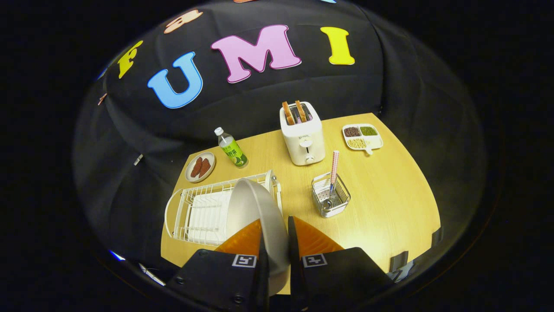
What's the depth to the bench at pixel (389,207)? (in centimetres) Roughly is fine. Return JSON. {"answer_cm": 29}
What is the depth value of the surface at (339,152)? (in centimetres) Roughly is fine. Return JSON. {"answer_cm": 49}
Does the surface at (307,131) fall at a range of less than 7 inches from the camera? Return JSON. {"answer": false}
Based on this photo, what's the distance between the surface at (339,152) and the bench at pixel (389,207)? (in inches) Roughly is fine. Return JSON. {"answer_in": 11}
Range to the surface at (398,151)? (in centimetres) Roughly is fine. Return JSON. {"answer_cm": 41}
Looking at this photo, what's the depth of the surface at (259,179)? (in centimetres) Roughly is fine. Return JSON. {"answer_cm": 47}
